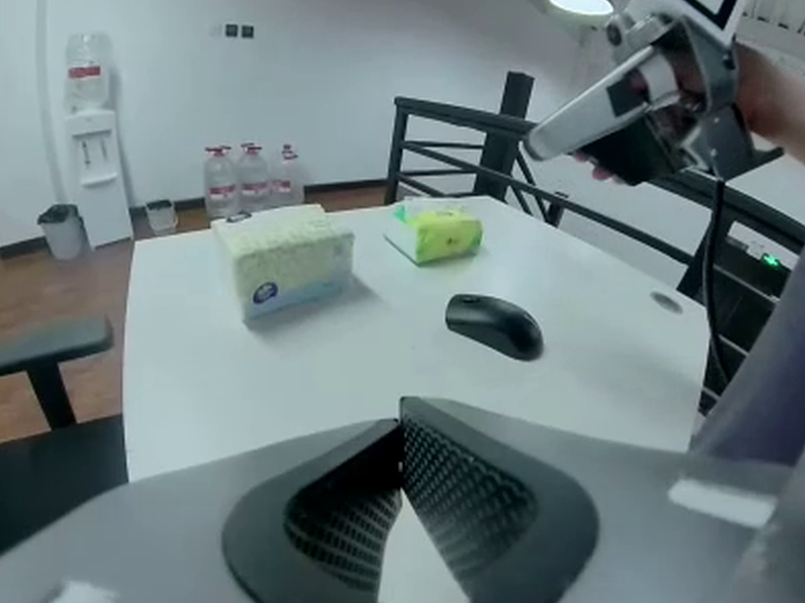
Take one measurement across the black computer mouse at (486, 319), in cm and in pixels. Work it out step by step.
True size ≈ 11.2 cm
Opposite edges: (448, 302), (543, 344)
Size in pixels = √((543 - 448)² + (344 - 302)²) = 104 px
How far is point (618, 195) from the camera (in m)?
2.536
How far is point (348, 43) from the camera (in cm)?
216.2
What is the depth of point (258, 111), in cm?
206.6
